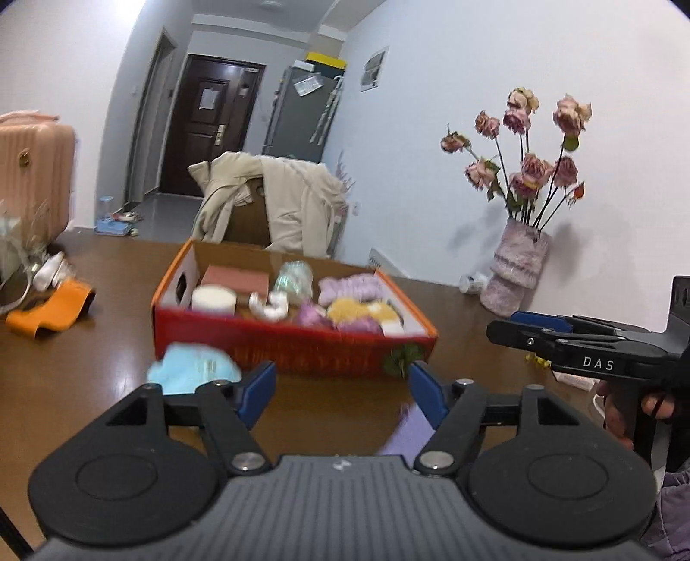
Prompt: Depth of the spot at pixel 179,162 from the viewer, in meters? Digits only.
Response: 3.97

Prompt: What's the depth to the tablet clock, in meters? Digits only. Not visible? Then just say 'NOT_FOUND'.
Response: NOT_FOUND

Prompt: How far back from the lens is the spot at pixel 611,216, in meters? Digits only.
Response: 0.54

